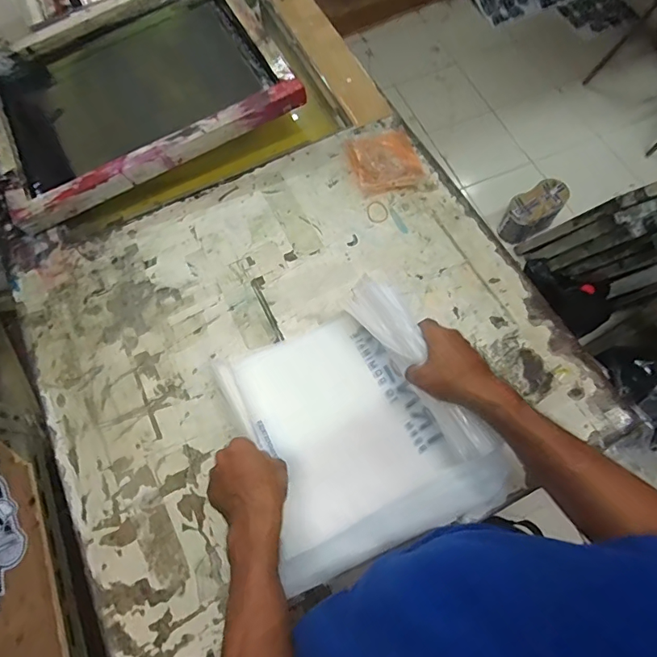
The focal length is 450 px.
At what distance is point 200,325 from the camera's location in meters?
0.667

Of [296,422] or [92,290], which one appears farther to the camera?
[92,290]

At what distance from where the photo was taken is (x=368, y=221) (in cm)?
72.4

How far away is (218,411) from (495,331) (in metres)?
0.409

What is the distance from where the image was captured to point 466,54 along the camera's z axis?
1.849m

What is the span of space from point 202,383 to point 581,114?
1830 millimetres

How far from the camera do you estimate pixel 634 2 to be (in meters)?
1.878

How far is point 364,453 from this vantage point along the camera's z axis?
0.594 metres

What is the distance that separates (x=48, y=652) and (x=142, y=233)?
21.89 inches

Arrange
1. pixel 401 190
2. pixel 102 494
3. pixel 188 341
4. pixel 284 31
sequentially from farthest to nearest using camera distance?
pixel 284 31
pixel 401 190
pixel 188 341
pixel 102 494

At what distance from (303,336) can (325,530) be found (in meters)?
0.262

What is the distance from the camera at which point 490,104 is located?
1788 mm

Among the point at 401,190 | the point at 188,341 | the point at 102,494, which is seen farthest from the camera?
the point at 401,190

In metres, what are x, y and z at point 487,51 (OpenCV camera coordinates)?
(0.664, -1.154, 1.869)

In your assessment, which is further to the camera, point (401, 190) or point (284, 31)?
point (284, 31)

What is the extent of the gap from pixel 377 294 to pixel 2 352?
912 mm

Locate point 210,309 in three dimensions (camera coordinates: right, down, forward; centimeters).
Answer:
(-17.8, -2.9, 67.5)

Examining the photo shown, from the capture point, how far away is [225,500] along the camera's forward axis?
0.463 m

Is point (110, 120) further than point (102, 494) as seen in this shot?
Yes

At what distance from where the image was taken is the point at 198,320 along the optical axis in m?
0.670

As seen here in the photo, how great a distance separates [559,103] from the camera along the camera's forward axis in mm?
1751

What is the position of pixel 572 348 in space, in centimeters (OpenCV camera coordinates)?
(33.6, 2.7, 61.9)

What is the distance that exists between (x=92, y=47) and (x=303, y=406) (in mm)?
789
